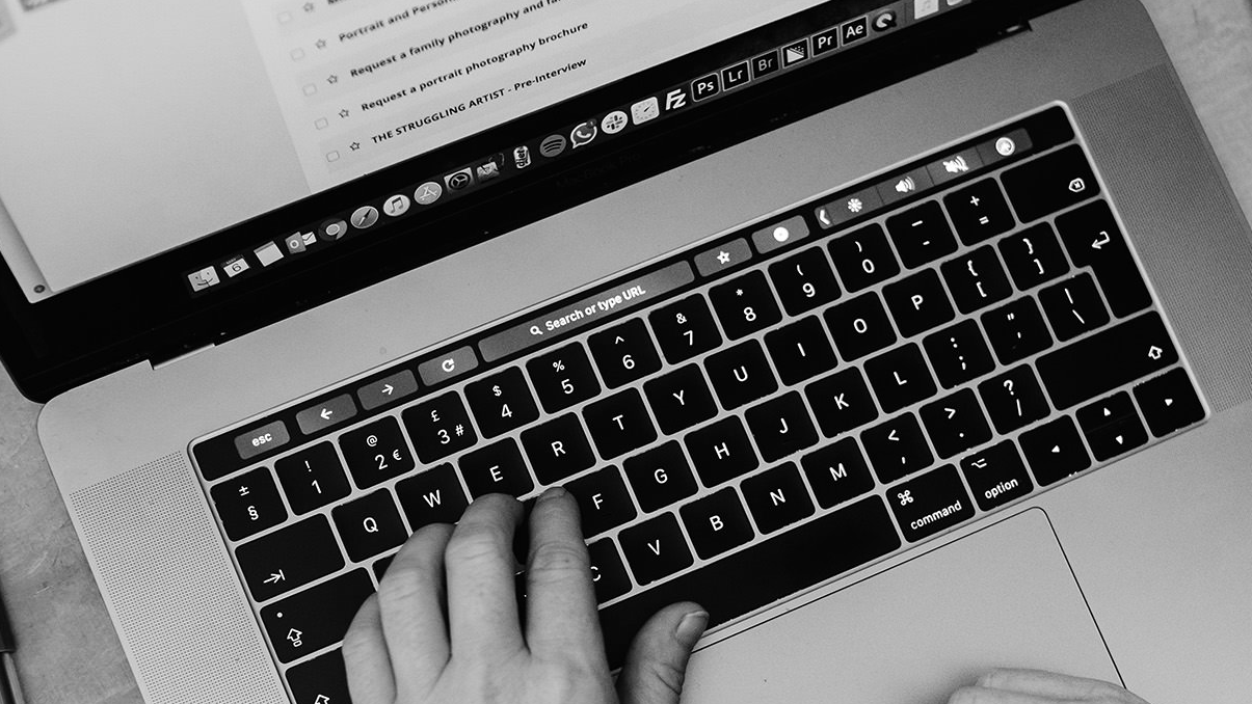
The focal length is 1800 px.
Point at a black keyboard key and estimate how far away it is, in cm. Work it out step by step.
Position in the image: (758, 572)
Edge pixels: (601, 628), (891, 522)
Span in the image = sqrt((891 - 601)**2 + (628 - 522)**2) = 309 px
Physical span ~ 8.9 cm
Distance = focal length * physical span / span in the image = 1800 * 8.9 / 309 = 51.8 cm
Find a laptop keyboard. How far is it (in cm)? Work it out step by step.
Position in the image: (734, 408)
Edge pixels: (235, 558), (1141, 283)
Span in the image = sqrt((1141 - 235)**2 + (558 - 283)**2) = 947 px
Physical span ~ 27.5 cm
Distance = focal length * physical span / span in the image = 1800 * 27.5 / 947 = 52.3 cm
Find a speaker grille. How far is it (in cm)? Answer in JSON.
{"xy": [191, 645], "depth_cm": 50.5}
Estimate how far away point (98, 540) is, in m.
0.511
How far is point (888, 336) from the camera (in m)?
0.530
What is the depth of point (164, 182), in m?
0.469
